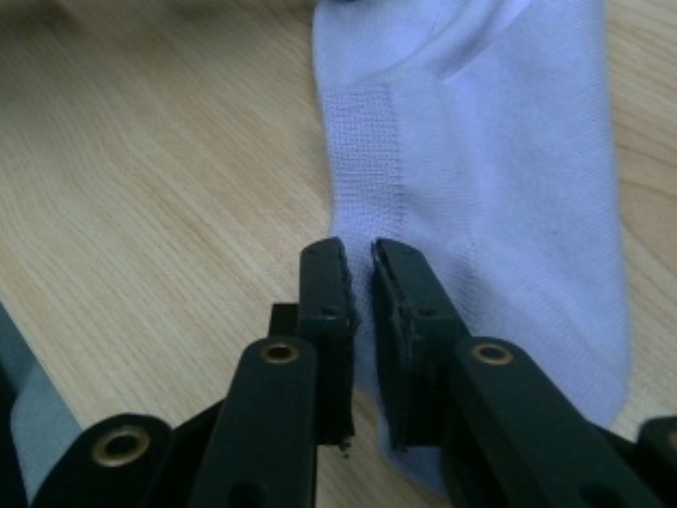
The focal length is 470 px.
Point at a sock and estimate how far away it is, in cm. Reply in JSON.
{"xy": [461, 70], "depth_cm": 10.9}
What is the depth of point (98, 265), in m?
0.128
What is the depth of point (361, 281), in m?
0.094
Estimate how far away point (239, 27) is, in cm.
15.2
